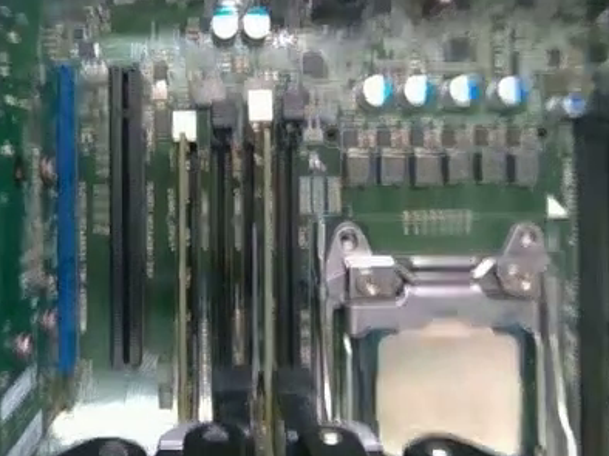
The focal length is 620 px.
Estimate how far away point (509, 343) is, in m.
0.183
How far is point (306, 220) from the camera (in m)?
0.188
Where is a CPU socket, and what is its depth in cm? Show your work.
Position in the image: (436, 342)
Edges: (314, 350), (559, 352)
Size in the image = √((559 - 314)² + (352 - 350)²) = 245 px
Physical size ≈ 7.6 cm
Depth = focal length · physical size / size in the image = 620 · 7.6 / 245 = 19.2 cm
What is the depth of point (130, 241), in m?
0.186
